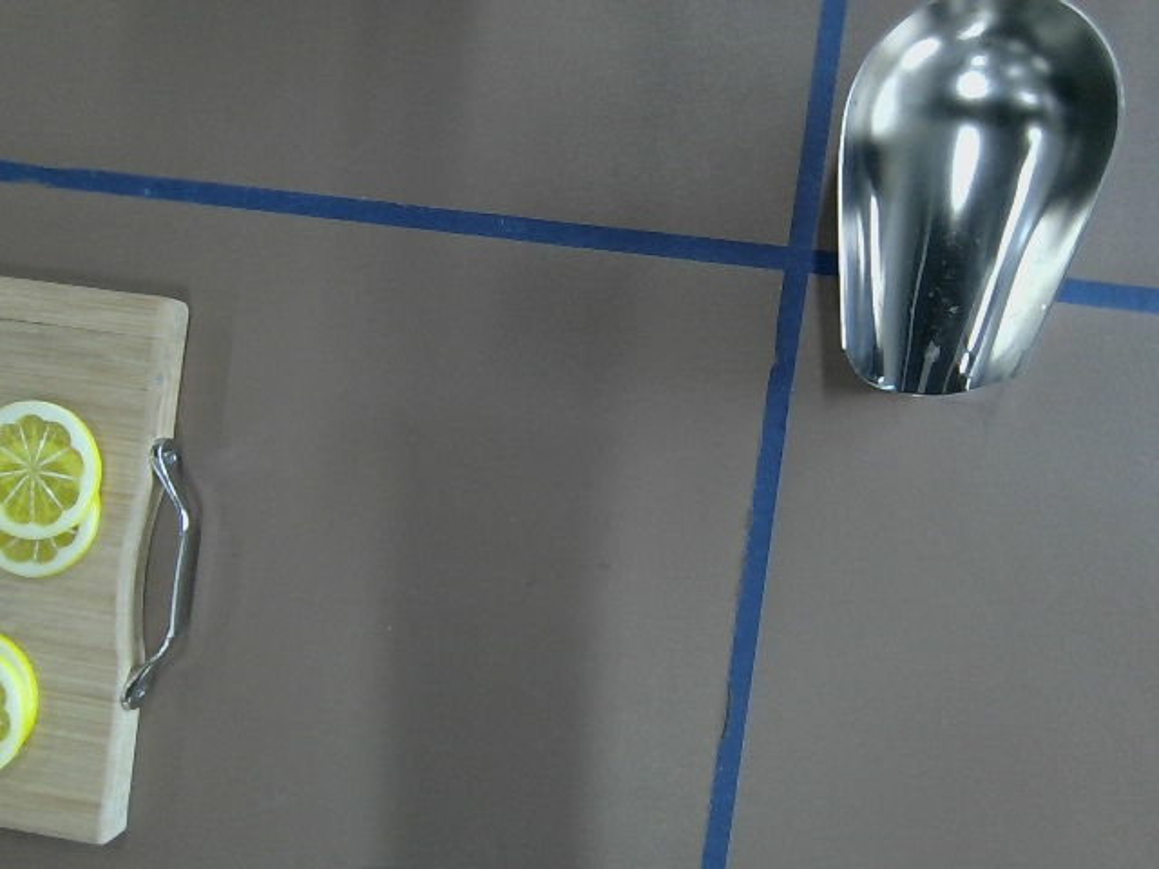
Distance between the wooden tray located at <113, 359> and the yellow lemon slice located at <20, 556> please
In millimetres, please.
~93 mm
